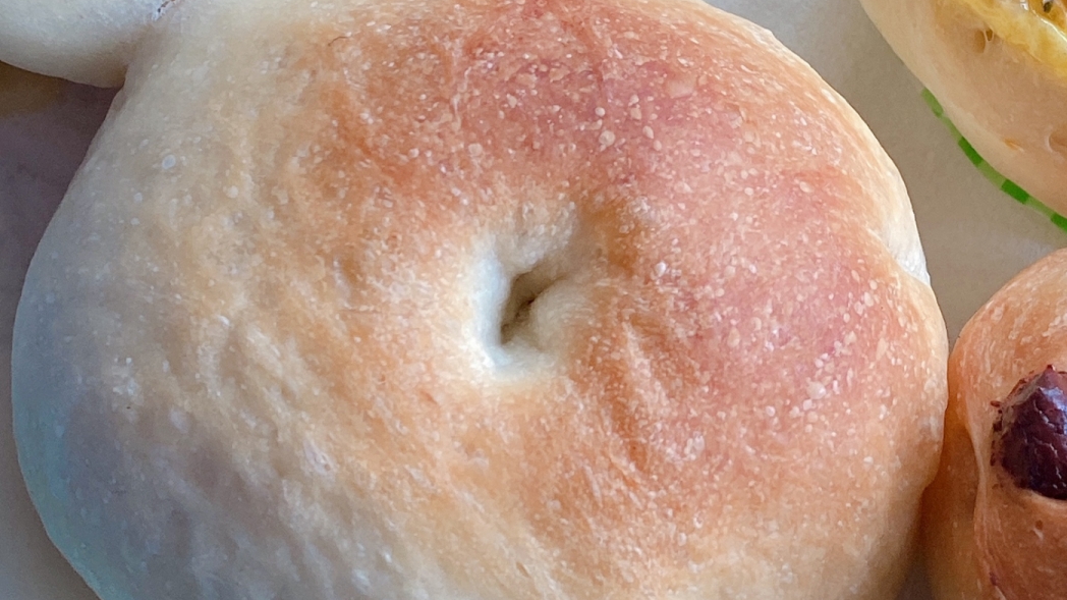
What's the depth of the round bread bun at pixel (487, 372) in this frame (centimetres)?

~27.0 cm

Find the distance between the spot at pixel (376, 293) and the camera. [centimetres]

~26.7 cm

Work out how far the spot at pixel (165, 426) is from the camera's viewpoint. [centimetres]

~26.6 cm

Can you tell how far the spot at pixel (149, 115) is from the camera (centimetres)?

~28.3 cm

The spot at pixel (516, 522) is how far from the camera (centimetres)?

~26.4 cm

In three-dimensional space, how far apart are the spot at pixel (516, 522) and the round bread bun at pixel (487, 372) (centimetres)?

~1.6 cm

